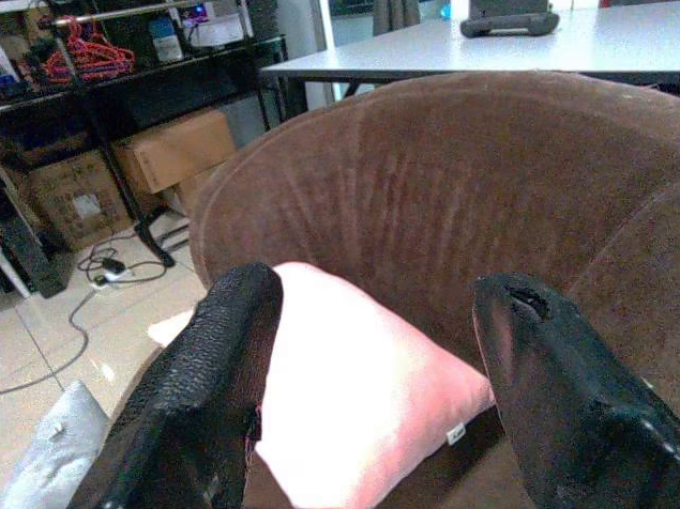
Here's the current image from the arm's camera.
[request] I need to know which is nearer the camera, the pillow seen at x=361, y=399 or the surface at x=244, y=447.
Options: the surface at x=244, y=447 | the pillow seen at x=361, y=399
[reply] the surface at x=244, y=447
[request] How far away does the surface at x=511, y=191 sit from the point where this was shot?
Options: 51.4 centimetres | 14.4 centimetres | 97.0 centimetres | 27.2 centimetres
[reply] 51.4 centimetres
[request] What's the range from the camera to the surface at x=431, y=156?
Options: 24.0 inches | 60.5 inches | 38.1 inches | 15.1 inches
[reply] 24.0 inches
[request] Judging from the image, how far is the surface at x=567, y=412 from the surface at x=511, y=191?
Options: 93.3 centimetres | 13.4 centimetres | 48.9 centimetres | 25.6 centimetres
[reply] 48.9 centimetres
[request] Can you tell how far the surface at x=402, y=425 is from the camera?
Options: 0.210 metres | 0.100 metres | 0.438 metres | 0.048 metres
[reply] 0.438 metres
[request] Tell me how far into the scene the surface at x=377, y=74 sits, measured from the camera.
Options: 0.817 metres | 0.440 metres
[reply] 0.817 metres
